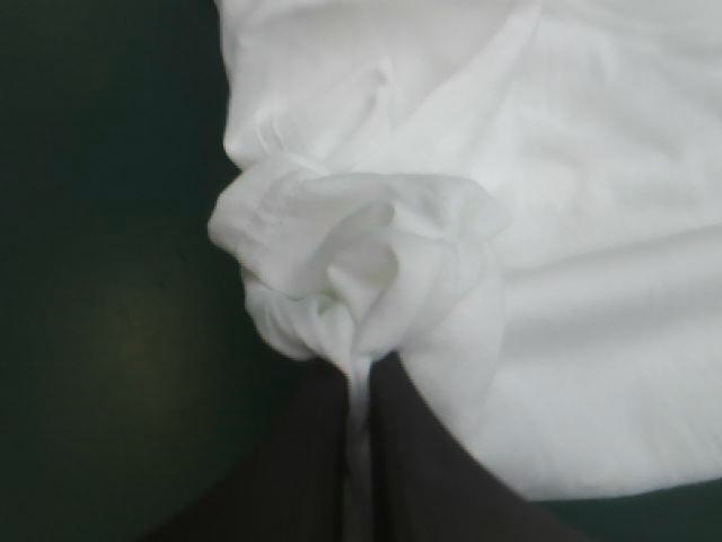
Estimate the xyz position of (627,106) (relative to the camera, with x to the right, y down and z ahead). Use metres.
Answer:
(0.096, -0.048, 0.199)

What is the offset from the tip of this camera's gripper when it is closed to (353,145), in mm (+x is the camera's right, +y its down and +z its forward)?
(-2, -62, 54)

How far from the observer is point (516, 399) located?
0.590 ft

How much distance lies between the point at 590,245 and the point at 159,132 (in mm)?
163

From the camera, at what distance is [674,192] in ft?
0.64

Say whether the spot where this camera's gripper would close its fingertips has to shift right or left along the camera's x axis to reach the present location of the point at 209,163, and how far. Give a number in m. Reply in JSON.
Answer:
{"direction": "left", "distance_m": 0.058}

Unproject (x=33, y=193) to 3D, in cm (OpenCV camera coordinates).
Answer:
(-12.6, -1.9, 22.0)

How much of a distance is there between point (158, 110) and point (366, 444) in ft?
0.52

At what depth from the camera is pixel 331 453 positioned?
79mm

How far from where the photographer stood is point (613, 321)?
186 mm

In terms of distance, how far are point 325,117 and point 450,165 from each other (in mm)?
45

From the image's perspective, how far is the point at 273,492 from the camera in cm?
6.8

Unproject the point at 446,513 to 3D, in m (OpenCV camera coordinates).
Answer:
(0.010, 0.030, 0.063)

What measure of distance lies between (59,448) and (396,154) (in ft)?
0.59

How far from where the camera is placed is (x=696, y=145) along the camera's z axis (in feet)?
0.65

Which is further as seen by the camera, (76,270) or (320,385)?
(76,270)

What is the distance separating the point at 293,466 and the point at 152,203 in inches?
6.52

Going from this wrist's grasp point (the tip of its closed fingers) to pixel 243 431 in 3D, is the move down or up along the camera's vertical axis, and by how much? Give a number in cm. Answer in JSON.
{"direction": "down", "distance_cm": 4.4}

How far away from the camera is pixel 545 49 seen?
0.648ft

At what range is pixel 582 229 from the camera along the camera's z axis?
0.635 feet

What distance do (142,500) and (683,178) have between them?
239mm

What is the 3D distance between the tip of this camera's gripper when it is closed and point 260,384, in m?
0.11

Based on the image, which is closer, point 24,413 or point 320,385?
point 320,385

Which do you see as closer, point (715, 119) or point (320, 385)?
point (320, 385)

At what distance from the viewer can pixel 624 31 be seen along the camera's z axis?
201 millimetres
